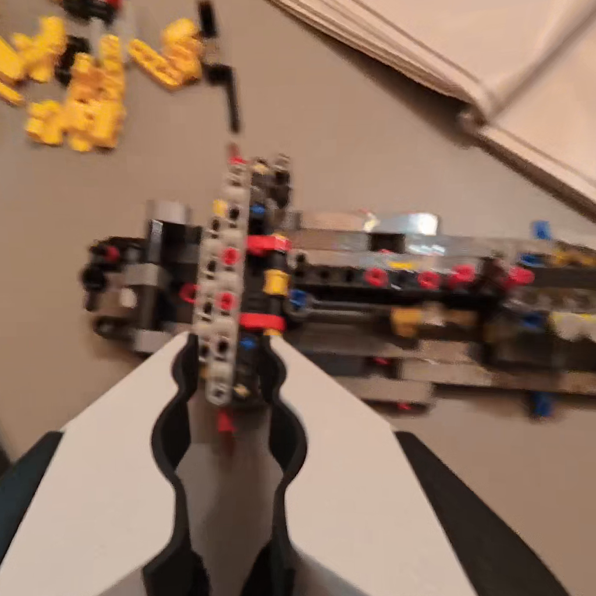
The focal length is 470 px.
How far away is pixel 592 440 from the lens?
174 millimetres

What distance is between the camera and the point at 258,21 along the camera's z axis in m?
0.244

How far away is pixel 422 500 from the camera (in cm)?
7.7

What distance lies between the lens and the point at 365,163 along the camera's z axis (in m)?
0.217

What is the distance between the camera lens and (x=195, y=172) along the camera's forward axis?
0.212m

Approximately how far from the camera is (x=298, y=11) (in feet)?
0.799

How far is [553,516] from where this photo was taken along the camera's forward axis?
16.3cm

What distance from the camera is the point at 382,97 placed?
23.0 cm

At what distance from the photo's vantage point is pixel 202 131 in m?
0.220
